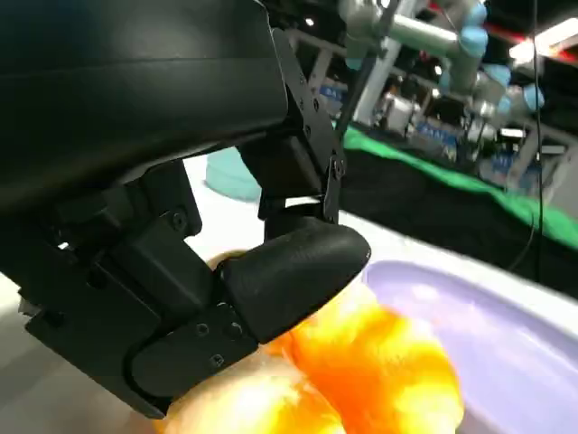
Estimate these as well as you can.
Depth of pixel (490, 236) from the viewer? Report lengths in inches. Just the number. 28.6
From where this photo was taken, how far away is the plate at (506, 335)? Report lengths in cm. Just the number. 27.2
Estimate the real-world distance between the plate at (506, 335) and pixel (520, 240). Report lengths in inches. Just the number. 21.3
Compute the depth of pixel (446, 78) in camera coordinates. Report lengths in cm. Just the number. 113.2
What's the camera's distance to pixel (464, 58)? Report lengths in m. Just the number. 1.054
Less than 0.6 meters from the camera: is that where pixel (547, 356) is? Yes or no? yes
